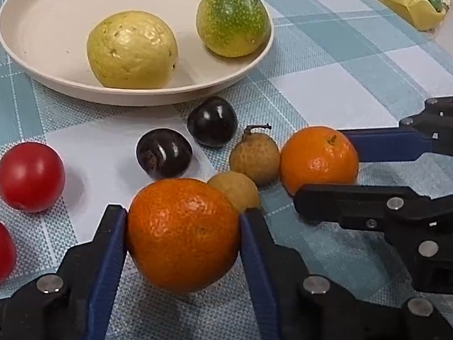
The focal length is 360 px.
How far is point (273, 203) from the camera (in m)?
0.17
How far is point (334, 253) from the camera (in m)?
0.15
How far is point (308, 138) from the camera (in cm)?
16.5
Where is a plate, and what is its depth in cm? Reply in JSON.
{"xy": [54, 14], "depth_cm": 25.8}
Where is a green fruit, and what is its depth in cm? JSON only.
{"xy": [232, 22], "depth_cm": 21.5}
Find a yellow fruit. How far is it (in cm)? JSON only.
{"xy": [131, 49], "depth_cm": 17.3}
